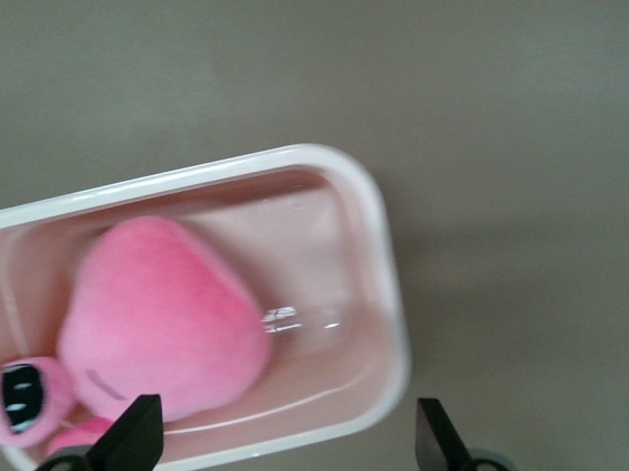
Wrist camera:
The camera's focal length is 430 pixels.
Relative to the jaws, the side-to-side position of the toy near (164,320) is 0.111 m to the left.
Along where the gripper points, the separation between its tips and the toy is 0.175 m.
